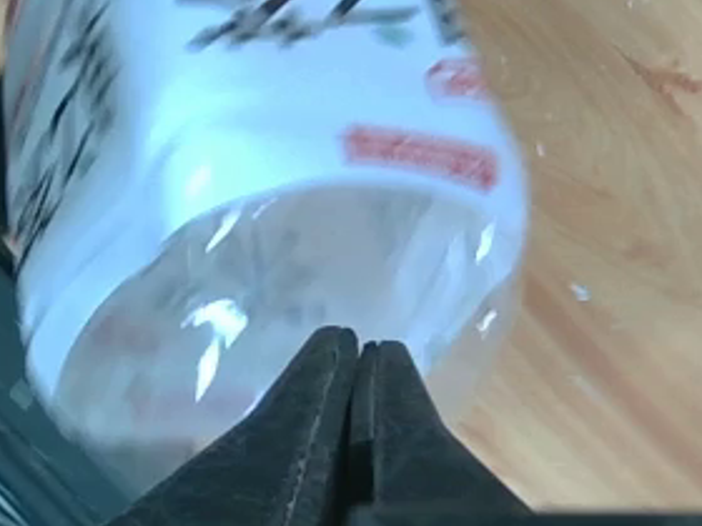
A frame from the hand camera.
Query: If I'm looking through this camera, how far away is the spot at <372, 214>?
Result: It's roughly 15.8 cm from the lens.
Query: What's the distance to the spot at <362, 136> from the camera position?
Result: That's 15.9 cm.
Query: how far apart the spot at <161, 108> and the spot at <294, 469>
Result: Roughly 8.1 cm.
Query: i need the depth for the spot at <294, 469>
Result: It's 9.4 cm away.
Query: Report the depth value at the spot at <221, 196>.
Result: Close to 15.1 cm.
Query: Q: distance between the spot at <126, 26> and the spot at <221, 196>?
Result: I'd say 3.8 cm.
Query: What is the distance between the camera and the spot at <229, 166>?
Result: Maybe 15.3 cm.
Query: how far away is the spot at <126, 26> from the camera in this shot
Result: Estimated at 17.0 cm.
